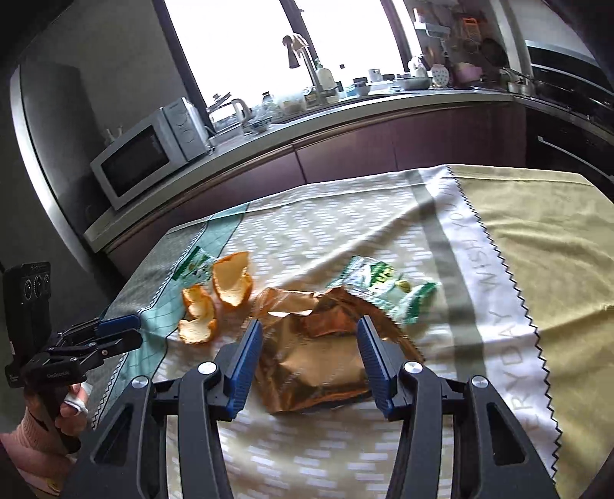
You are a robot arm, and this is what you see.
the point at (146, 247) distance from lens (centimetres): 63.5
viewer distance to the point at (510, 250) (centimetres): 16.8
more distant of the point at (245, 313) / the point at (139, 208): point at (139, 208)
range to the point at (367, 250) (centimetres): 22.9
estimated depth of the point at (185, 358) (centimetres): 19.6
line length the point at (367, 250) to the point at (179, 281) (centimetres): 25.9
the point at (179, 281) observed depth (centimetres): 30.5
